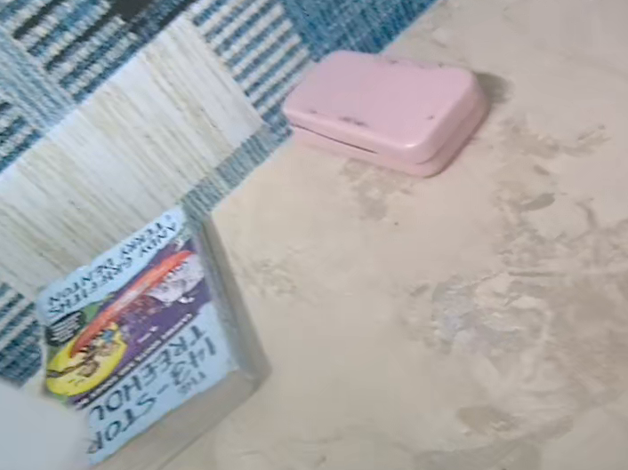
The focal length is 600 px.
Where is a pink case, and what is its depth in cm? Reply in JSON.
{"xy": [397, 114], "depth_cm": 37.9}
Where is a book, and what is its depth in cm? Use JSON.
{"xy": [153, 358], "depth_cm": 37.3}
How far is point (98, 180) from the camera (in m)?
0.512
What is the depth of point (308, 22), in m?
0.533
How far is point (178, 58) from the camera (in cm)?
49.6
